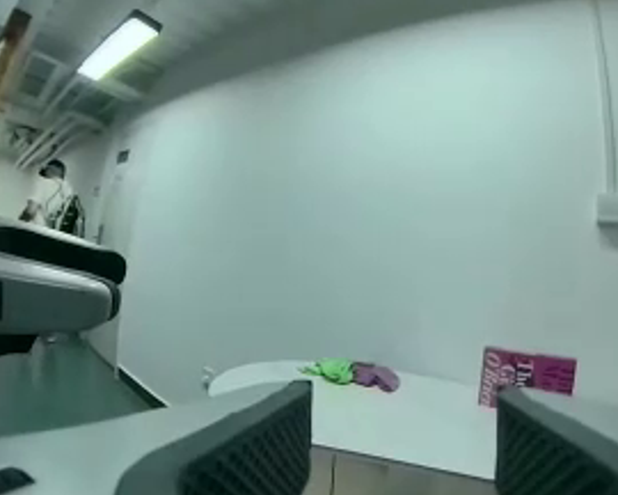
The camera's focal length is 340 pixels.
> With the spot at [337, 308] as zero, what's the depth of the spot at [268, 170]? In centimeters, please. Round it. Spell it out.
Thirty-seven centimetres
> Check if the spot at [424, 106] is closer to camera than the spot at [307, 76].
Yes
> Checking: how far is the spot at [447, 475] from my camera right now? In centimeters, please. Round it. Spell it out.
Fifty-one centimetres
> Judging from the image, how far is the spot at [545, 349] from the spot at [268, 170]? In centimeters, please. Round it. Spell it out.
One hundred forty centimetres
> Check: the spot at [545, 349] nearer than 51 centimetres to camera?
No
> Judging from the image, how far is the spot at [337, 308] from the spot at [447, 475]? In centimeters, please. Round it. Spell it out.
Eighty-three centimetres
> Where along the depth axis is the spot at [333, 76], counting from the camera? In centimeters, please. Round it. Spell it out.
One hundred fifty centimetres
